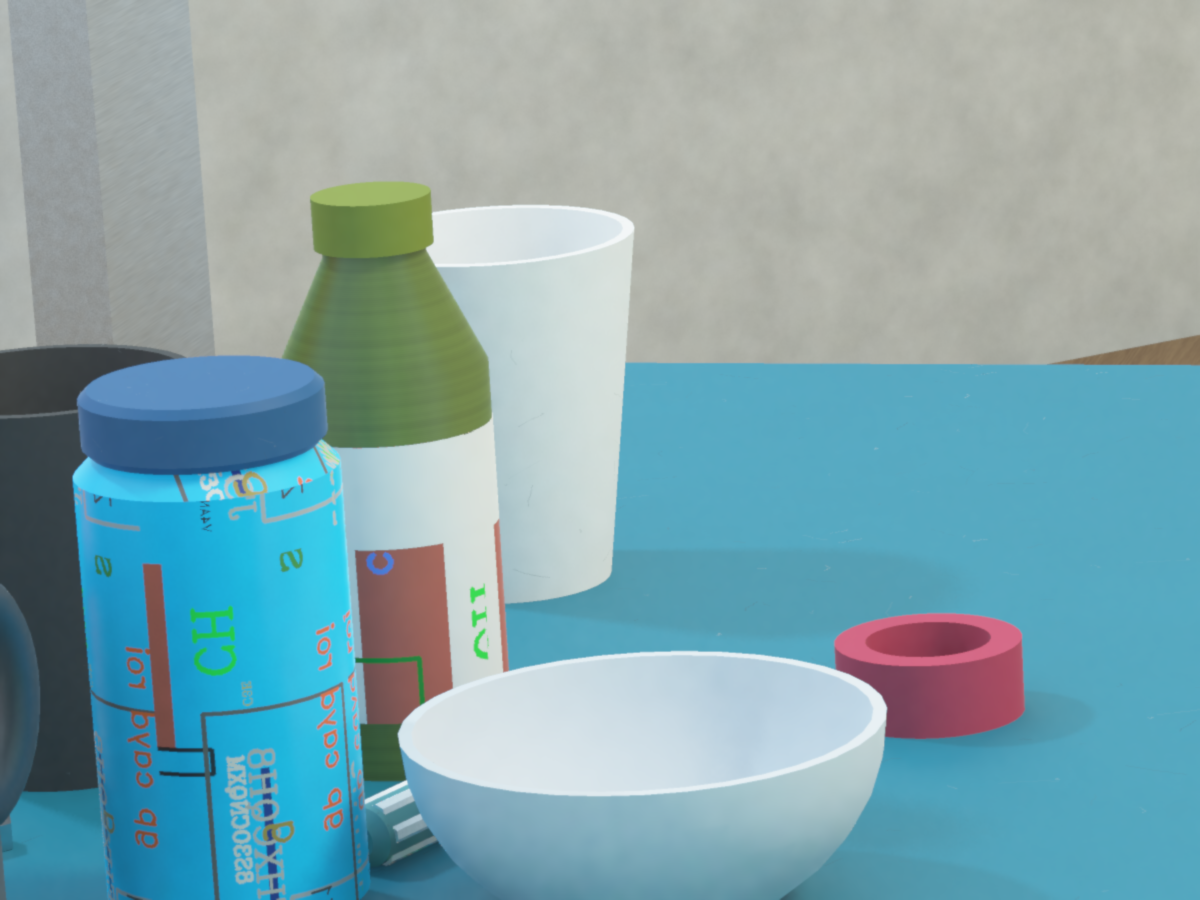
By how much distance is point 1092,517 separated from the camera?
160.2 centimetres

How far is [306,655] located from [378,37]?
2997 mm

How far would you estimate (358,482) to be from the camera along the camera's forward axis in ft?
4.52

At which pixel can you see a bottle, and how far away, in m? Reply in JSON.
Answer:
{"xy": [404, 457], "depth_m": 1.375}

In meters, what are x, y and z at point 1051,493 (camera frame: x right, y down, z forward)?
(0.132, 0.013, 1.631)

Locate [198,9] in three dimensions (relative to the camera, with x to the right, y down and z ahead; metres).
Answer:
(-0.298, -0.327, 4.157)

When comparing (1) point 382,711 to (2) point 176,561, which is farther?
(1) point 382,711

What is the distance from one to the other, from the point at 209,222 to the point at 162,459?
116.52 inches

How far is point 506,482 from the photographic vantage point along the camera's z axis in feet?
5.04

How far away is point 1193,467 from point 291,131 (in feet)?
8.55

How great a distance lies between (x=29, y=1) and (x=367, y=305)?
2.25m

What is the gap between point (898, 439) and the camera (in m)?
1.70

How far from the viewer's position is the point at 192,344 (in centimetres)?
377.9

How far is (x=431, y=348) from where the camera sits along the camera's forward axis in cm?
137.6

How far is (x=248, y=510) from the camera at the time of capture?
1.25 m

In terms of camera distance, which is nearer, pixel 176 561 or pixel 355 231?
pixel 176 561

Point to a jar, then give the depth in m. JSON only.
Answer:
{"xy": [220, 634], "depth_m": 1.252}

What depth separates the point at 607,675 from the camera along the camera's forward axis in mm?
1332

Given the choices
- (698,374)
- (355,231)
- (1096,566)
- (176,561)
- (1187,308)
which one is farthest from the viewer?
(1187,308)
